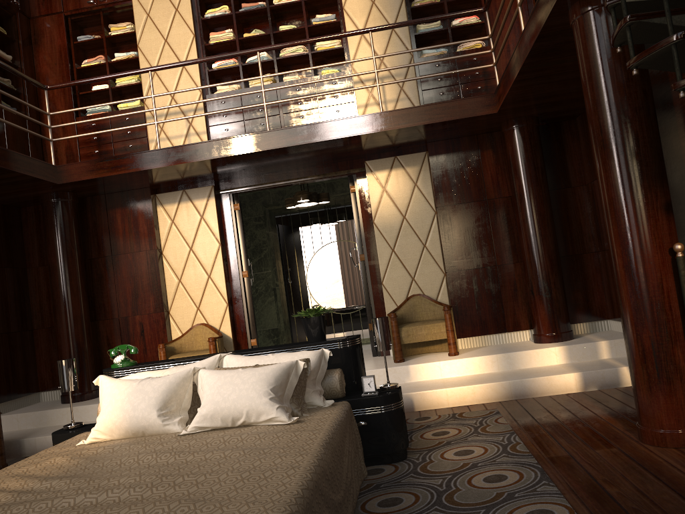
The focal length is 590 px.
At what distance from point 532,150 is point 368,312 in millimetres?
2111

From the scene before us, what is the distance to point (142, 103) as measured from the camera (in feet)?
20.1

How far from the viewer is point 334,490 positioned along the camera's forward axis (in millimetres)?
2142

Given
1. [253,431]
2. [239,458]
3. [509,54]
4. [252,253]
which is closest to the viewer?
[239,458]

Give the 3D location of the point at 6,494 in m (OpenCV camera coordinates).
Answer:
(-1.15, 0.81, 2.03)

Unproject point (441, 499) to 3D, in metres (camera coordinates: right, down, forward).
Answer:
(0.42, 1.02, 2.49)

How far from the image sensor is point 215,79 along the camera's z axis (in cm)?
623

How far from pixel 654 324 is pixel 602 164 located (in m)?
0.81

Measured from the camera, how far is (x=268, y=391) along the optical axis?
2.67m

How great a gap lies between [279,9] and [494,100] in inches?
101

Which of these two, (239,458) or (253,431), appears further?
(253,431)

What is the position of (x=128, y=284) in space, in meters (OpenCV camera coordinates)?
(-2.07, 0.27, 5.74)

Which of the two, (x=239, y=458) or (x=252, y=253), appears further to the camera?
(x=252, y=253)

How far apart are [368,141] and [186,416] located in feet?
10.2

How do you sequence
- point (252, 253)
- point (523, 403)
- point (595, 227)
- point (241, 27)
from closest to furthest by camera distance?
1. point (523, 403)
2. point (595, 227)
3. point (241, 27)
4. point (252, 253)

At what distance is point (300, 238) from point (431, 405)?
12.4 feet

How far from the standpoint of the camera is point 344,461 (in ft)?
8.22

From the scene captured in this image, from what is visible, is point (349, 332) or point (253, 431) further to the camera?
point (349, 332)

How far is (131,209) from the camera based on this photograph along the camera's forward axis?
578 cm

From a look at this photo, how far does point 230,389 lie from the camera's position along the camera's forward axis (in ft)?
8.81

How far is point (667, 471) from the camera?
2.47 m

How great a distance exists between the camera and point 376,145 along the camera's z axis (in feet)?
17.6

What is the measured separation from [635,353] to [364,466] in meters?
1.42
